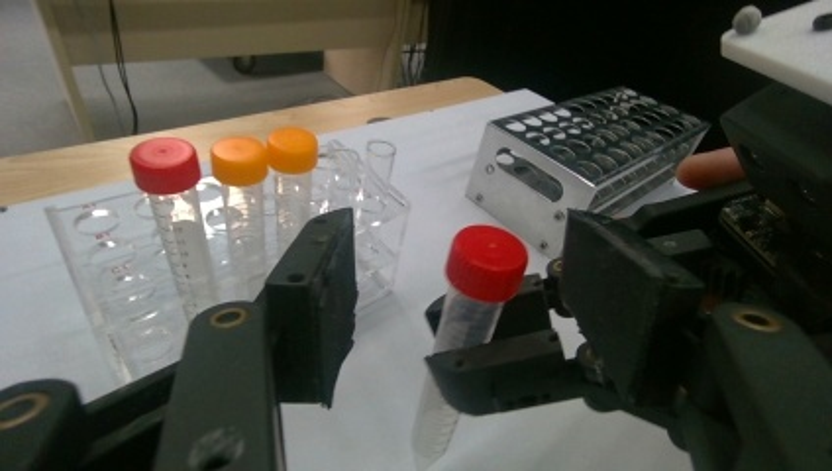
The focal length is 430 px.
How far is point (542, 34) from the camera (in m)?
1.161
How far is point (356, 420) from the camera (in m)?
0.215
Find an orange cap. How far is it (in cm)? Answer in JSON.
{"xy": [293, 142], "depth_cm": 17.5}
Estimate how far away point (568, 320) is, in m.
0.293
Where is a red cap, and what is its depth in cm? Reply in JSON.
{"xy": [489, 258], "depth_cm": 11.2}
